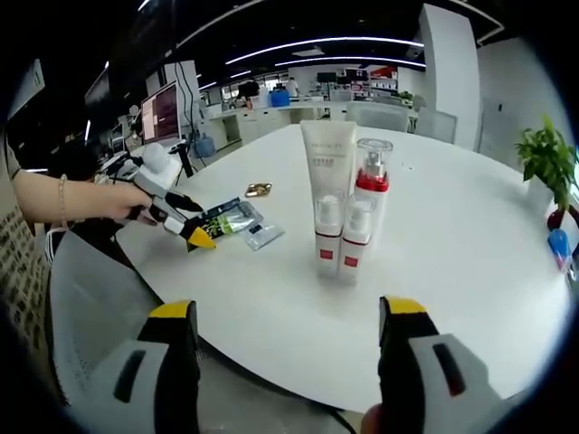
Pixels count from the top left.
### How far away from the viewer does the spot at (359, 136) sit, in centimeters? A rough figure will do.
78

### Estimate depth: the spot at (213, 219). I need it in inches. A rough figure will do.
15

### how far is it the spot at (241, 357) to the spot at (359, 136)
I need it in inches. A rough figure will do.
35

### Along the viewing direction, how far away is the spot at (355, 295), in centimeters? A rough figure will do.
22

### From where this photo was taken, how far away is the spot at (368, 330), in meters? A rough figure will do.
0.18

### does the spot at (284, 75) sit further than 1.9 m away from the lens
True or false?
True

